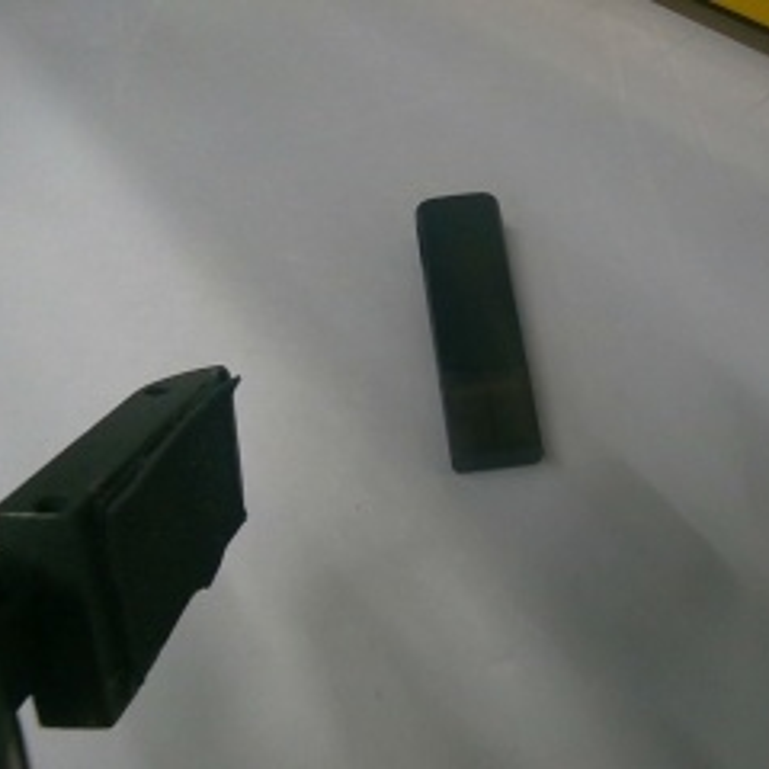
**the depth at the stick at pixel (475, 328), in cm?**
Maybe 12.8 centimeters.

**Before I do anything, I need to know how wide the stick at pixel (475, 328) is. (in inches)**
0.7 inches wide.

